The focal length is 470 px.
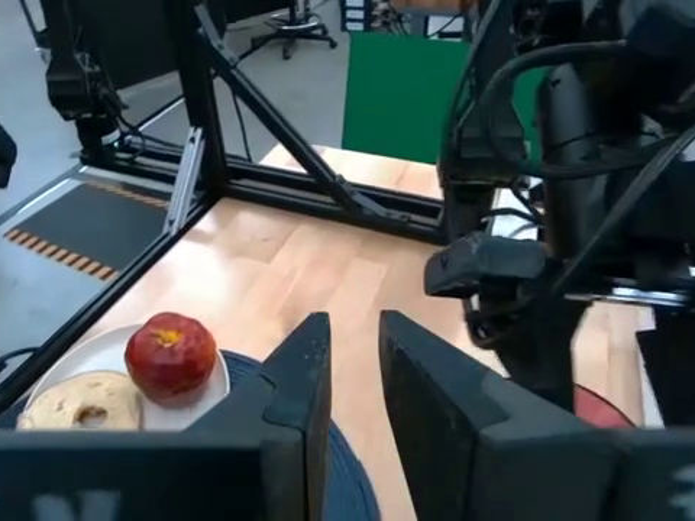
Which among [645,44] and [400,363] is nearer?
[400,363]

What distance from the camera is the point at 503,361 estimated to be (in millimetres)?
246

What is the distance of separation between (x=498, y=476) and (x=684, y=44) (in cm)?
19.7

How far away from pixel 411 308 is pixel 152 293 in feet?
1.019

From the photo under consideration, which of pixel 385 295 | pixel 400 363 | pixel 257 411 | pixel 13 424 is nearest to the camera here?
pixel 257 411

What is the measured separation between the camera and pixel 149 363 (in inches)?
14.48

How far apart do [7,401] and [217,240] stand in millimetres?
308

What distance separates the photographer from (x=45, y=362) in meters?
0.460

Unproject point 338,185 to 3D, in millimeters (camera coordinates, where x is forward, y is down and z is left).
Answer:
(637, -101, 14)

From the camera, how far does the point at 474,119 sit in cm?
42.7

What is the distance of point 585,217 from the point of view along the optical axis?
0.238 m

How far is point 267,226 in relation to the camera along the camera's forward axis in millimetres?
667

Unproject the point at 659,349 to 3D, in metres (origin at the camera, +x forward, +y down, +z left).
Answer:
(0.269, 0.048, -0.168)

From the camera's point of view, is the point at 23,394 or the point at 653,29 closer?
the point at 653,29

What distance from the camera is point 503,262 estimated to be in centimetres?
20.7

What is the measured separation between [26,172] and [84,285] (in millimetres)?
1086

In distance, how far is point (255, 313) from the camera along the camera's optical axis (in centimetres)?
53.6

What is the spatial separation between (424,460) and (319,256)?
538 mm

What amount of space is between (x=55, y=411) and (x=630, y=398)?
0.516 metres

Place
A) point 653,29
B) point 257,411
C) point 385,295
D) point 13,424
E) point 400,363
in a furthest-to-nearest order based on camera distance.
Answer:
point 385,295 → point 13,424 → point 653,29 → point 400,363 → point 257,411

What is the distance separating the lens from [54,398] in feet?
1.291

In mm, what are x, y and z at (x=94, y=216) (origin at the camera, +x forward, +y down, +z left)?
(2127, -211, 1205)
